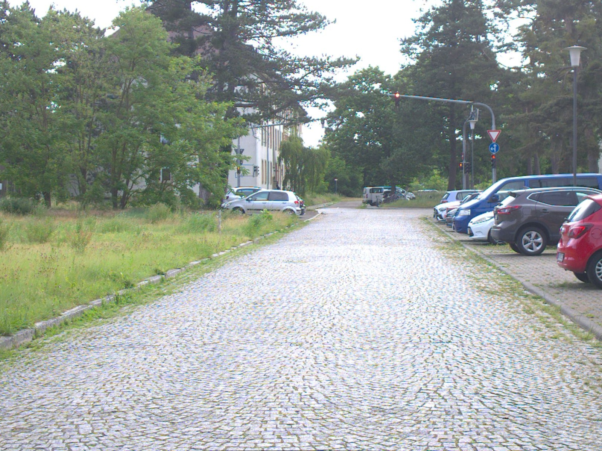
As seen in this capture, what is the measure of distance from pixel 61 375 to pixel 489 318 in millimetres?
5899

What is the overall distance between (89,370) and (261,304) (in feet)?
19.7

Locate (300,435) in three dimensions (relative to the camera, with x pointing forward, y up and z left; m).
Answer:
(8.03, -1.30, 0.00)

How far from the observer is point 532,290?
1952cm

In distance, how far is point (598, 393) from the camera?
989cm

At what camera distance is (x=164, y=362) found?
11.5 meters

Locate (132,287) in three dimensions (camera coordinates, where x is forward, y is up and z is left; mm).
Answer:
(19544, -934, 2554)

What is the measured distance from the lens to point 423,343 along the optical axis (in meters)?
12.5

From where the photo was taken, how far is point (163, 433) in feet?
26.4

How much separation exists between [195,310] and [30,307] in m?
2.52

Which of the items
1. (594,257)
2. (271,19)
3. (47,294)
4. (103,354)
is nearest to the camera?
(103,354)

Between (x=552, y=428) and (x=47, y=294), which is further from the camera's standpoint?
(x=47, y=294)

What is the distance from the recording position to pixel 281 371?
10.6 metres

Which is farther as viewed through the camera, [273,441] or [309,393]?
[309,393]

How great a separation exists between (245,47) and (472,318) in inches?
2551

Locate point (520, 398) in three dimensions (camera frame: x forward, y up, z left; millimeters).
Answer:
(9408, -1252, -1597)

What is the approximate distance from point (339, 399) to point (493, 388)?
134 centimetres

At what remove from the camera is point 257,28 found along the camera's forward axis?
254 feet

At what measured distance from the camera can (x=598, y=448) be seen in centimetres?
770

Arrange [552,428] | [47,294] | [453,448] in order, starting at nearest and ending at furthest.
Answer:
[453,448] < [552,428] < [47,294]

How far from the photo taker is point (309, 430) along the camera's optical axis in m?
8.13

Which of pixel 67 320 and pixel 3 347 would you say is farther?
pixel 67 320

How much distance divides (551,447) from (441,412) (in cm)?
113
